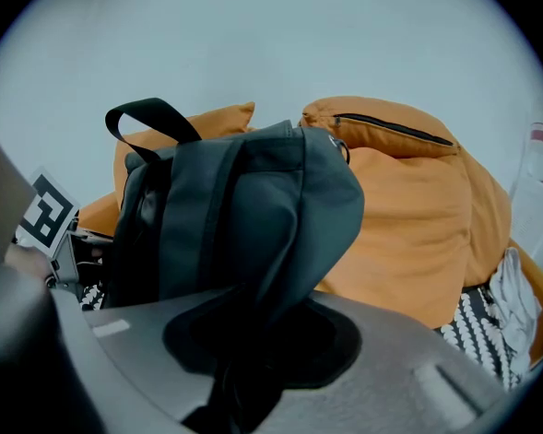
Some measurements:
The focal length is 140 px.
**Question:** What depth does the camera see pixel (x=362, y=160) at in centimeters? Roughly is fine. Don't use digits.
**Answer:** eighteen centimetres

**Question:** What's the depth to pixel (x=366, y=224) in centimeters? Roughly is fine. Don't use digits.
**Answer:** sixteen centimetres

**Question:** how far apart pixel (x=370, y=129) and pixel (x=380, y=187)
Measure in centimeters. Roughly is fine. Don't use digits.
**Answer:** ten centimetres

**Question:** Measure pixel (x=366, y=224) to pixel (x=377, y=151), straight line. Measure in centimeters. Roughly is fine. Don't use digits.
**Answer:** thirteen centimetres

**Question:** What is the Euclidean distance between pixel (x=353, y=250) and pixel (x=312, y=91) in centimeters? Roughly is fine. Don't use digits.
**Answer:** thirty-eight centimetres

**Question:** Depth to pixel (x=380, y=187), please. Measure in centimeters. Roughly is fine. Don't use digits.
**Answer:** sixteen centimetres

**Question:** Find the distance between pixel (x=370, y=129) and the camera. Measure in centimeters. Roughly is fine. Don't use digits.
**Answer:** seventeen centimetres

